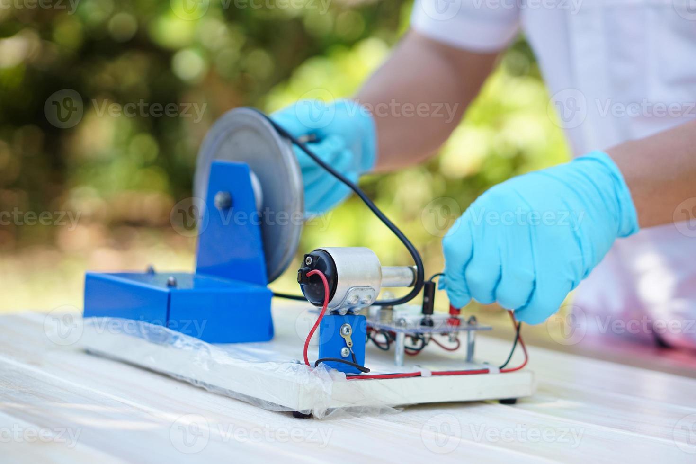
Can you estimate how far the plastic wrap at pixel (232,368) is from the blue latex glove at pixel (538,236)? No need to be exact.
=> around 24 cm
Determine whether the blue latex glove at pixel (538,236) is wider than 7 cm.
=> yep
